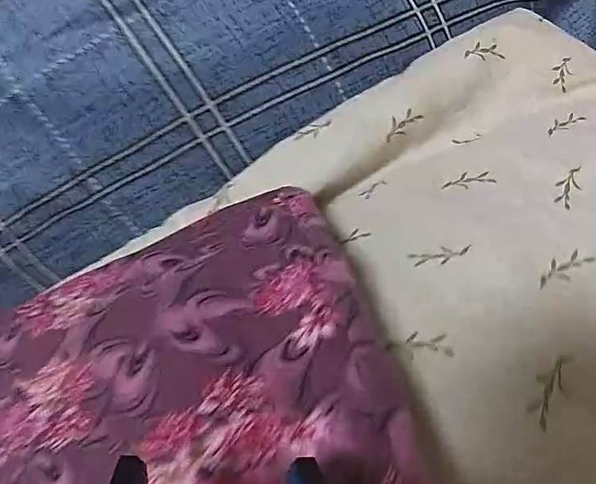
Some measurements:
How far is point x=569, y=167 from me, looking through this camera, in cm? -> 20.7 cm
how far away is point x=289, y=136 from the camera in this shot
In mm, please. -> 282 mm
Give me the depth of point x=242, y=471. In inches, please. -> 5.4 in
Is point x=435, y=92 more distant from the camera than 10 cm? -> yes
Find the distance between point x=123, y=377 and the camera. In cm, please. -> 18.4 cm
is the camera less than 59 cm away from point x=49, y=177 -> yes
